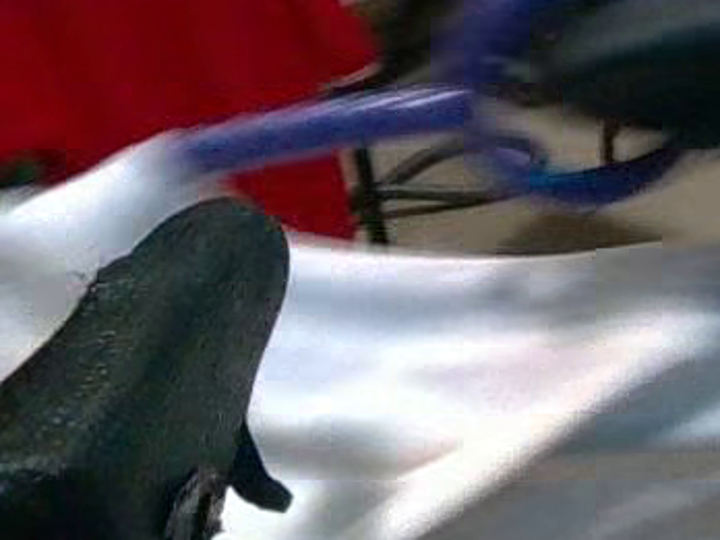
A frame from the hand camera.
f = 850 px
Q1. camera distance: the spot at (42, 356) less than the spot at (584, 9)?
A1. yes

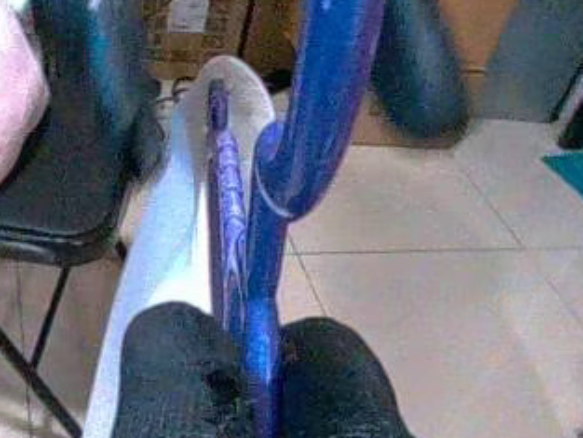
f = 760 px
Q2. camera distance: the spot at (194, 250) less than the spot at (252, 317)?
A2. no

